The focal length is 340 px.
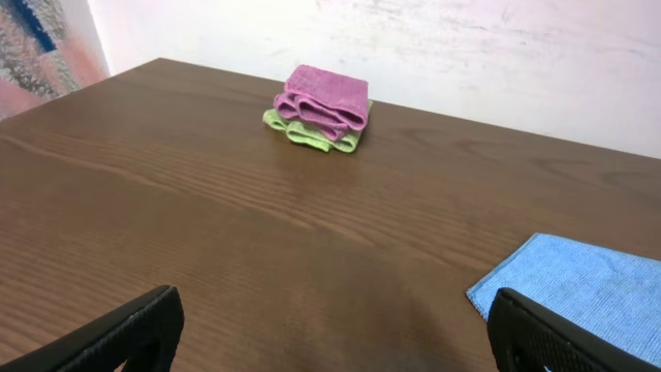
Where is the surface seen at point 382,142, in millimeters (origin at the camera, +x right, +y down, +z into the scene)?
(73, -65, 493)

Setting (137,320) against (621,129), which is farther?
(621,129)

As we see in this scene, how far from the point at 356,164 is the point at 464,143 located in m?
0.192

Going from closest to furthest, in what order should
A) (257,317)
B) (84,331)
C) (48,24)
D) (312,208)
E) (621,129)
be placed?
(84,331) → (257,317) → (312,208) → (621,129) → (48,24)

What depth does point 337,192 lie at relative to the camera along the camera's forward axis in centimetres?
38.9

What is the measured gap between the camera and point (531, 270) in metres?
0.318

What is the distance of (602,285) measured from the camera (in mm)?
312

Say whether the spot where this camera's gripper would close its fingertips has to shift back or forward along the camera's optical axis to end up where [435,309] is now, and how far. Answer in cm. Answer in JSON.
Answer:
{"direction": "forward", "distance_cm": 18.2}

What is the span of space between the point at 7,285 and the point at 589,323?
470 mm

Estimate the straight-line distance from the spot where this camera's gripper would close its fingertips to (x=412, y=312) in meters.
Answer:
0.203

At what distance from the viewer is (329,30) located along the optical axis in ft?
2.004

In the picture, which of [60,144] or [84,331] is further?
[60,144]

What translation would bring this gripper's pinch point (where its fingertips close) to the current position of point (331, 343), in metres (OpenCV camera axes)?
(0.000, 0.083, 0.152)

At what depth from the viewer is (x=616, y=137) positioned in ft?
1.837

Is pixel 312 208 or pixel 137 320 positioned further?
pixel 312 208

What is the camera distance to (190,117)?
1.634 ft

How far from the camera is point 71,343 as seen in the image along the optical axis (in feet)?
0.201

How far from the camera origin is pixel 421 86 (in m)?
0.613

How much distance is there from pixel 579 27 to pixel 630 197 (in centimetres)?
26.2

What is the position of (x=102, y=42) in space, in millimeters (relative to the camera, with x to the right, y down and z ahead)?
(-542, -337, 781)

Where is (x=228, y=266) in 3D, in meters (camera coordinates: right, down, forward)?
(-0.091, 0.070, 0.294)

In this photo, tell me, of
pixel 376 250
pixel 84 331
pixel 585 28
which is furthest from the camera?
pixel 585 28

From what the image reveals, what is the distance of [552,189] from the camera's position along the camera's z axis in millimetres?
437

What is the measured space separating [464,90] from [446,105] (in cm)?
4.0

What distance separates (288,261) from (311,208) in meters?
0.077

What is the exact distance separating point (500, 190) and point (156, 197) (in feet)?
1.330

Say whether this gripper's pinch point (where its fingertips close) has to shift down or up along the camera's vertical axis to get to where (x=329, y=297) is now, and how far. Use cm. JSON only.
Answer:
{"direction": "down", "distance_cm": 5.8}
